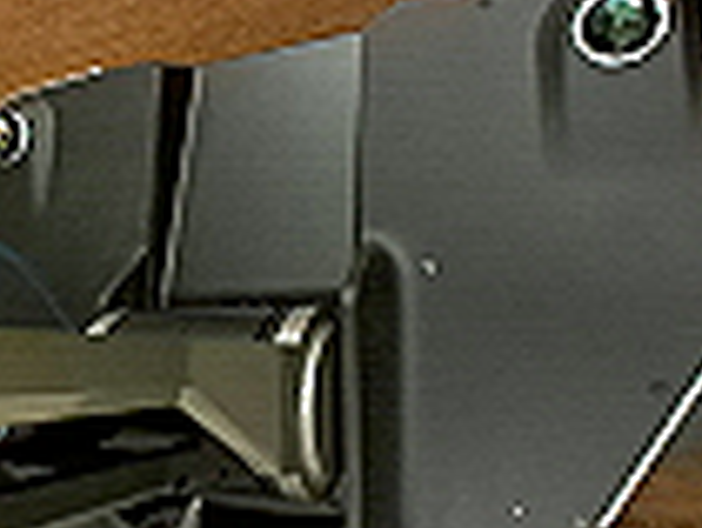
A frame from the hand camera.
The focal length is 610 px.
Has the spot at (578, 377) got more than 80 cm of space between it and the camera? No.
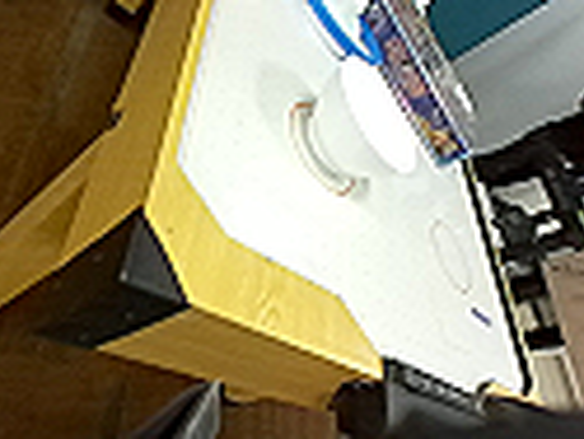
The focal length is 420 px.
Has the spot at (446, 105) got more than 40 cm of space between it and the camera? Yes.
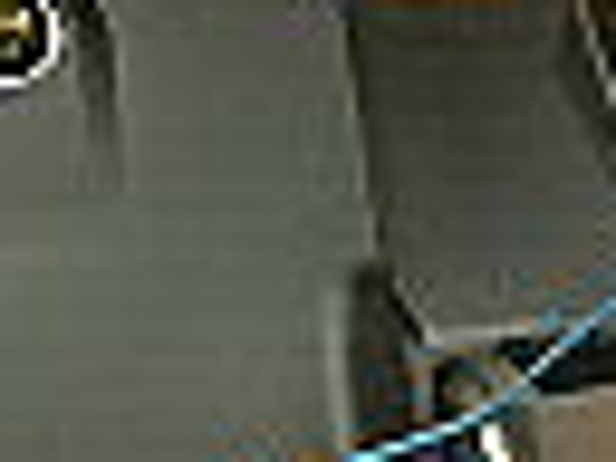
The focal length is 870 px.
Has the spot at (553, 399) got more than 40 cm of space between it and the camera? No.
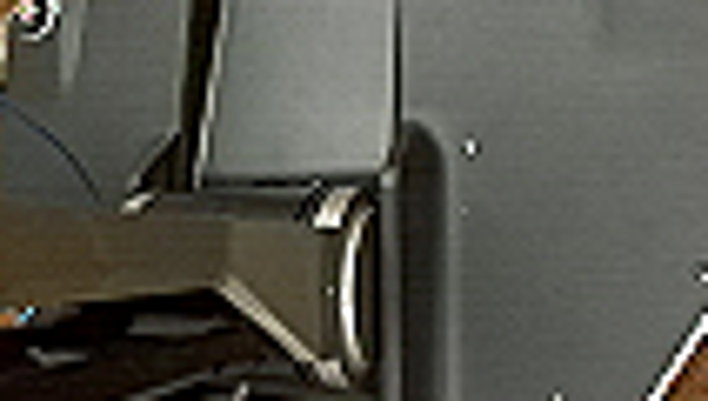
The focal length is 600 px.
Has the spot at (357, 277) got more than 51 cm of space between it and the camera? No.
